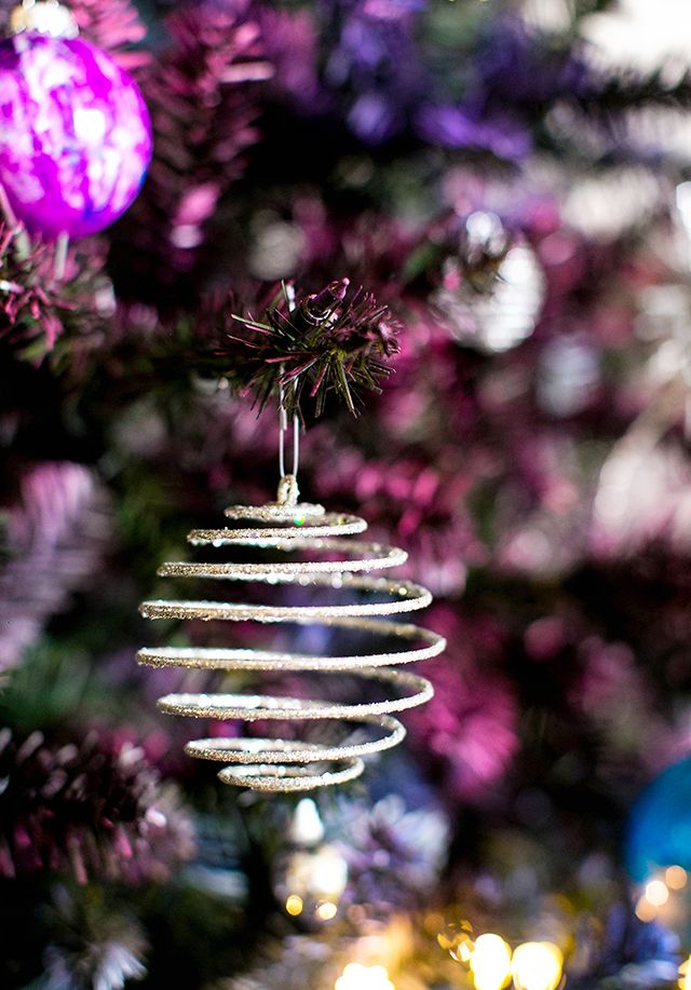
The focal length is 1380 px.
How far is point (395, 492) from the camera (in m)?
0.42
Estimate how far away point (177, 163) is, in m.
0.41
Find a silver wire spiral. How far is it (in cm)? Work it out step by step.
Location: (349, 615)
Opposite edges: (293, 477), (295, 790)
Size in pixels = sqrt((295 - 293)**2 + (790 - 477)**2) = 313 px
Real size ~ 7.9 cm
Depth = focal length * real size / size in pixels = 1380 * 7.9 / 313 = 34.8 cm
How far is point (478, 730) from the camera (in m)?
0.45
